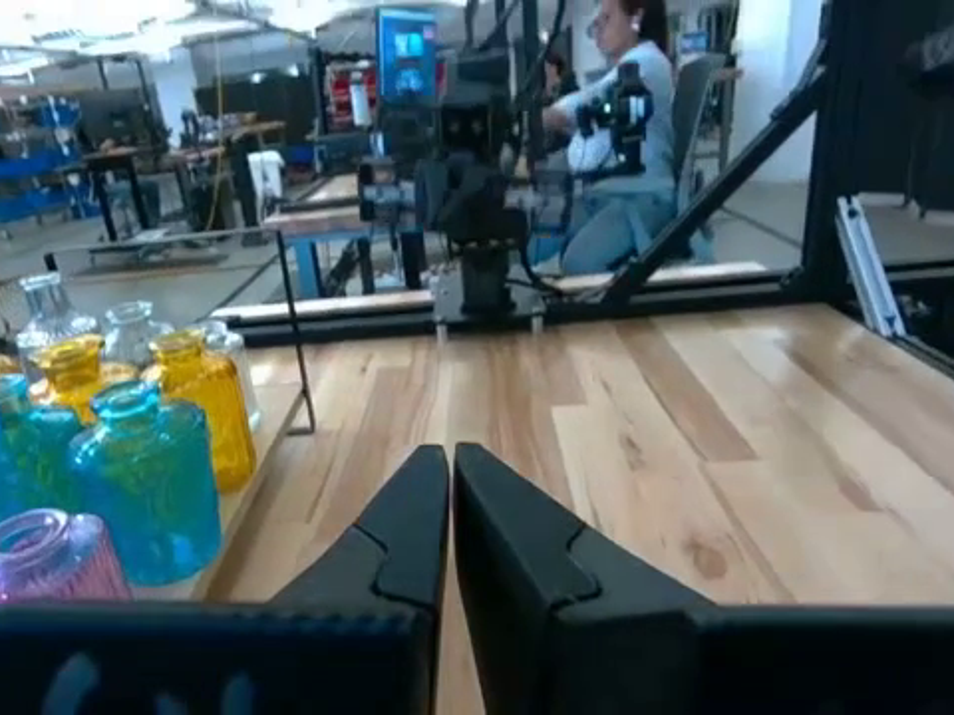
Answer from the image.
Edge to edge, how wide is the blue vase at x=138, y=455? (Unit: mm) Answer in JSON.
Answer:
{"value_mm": 62}
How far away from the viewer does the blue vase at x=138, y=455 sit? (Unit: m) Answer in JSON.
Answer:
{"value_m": 0.301}
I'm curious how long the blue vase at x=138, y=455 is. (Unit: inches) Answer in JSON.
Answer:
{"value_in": 4.1}
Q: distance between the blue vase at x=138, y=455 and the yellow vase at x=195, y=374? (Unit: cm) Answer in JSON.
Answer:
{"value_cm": 9.5}
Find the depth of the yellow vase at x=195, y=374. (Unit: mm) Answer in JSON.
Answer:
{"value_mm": 389}
